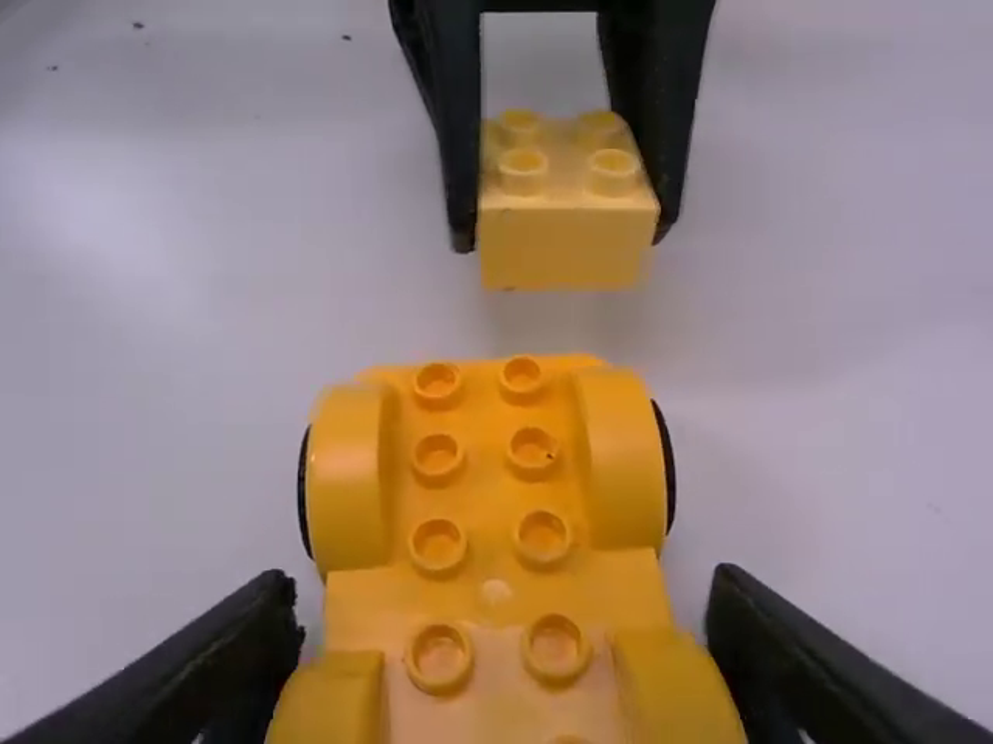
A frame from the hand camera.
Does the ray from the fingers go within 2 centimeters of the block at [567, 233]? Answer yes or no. No
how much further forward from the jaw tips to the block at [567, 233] 4.0 centimeters
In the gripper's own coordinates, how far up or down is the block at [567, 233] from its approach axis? 4.8 centimeters up
